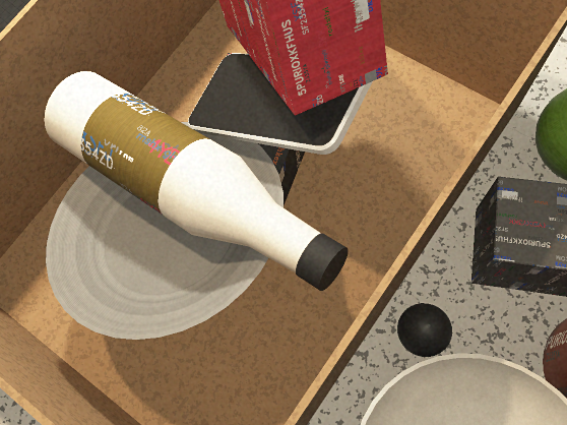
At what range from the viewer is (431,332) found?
44.2 centimetres

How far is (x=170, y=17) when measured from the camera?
54.8cm

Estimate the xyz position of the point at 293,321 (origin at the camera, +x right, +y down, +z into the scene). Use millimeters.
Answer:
(8, 88, 487)

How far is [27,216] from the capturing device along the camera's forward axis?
20.62 inches

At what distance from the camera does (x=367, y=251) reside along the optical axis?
50.3 centimetres

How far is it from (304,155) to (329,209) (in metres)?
0.056

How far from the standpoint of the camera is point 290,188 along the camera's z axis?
52.3 cm

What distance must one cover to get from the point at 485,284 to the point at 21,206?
0.387 metres

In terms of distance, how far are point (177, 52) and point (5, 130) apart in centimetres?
19.7

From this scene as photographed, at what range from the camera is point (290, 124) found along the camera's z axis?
39.2 cm

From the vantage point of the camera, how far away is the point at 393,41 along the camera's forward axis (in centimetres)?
55.6

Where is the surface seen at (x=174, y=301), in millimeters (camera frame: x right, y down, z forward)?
(-72, 59, 397)

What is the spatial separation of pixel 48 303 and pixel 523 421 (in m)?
0.382

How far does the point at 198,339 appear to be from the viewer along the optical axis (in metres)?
0.487

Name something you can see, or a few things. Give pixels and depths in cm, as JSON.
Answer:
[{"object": "box", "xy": [299, 2], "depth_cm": 31.3}, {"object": "phone", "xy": [265, 114], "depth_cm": 41.0}, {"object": "bottle", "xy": [184, 175], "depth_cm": 37.3}]
